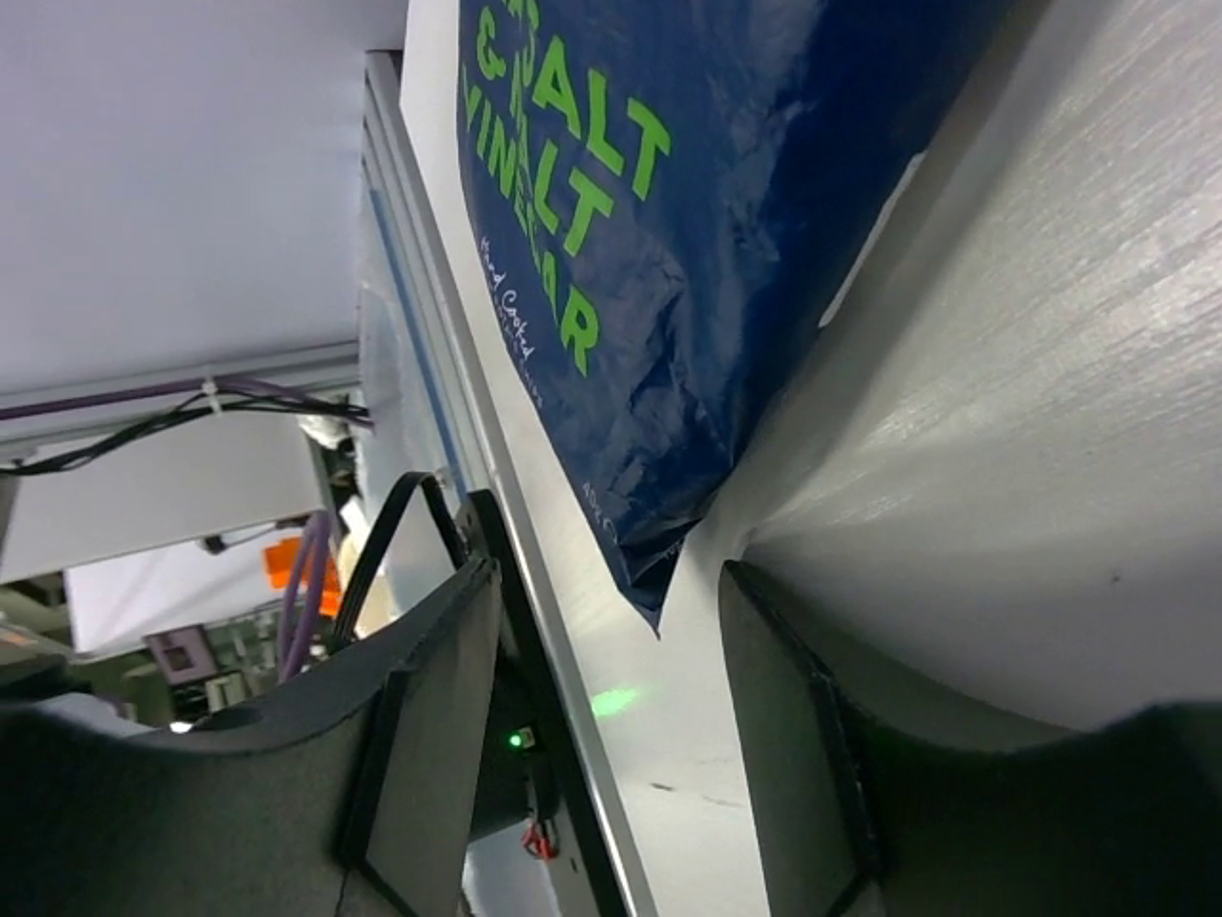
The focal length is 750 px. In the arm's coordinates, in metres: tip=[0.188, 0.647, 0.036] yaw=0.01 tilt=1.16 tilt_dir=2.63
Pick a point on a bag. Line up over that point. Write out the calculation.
Bag: pixel (684, 167)
Going straight down, the gripper lands at: (613, 563)
Error right in the picture: about 0.030 m
Error up in the picture: about 0.074 m
Picture right, in the arm's axes = (cos(yaw), sin(yaw)) = (cos(0.01), sin(0.01)) = (1.000, 0.010)
Picture up, in the arm's axes = (-sin(yaw), cos(yaw)) = (-0.010, 1.000)
Move = error right * picture right + error up * picture up = 0.030 * (1.000, 0.010) + 0.074 * (-0.010, 1.000) = (0.029, 0.074) m
Goal = tip + move = (0.188, 0.647) + (0.029, 0.074) = (0.217, 0.721) m
Length of the move = sqrt(0.029^2 + 0.074^2) = 0.079 m
Lined up before the move (within 0.02 m)? 0.079 >= 0.02, so no
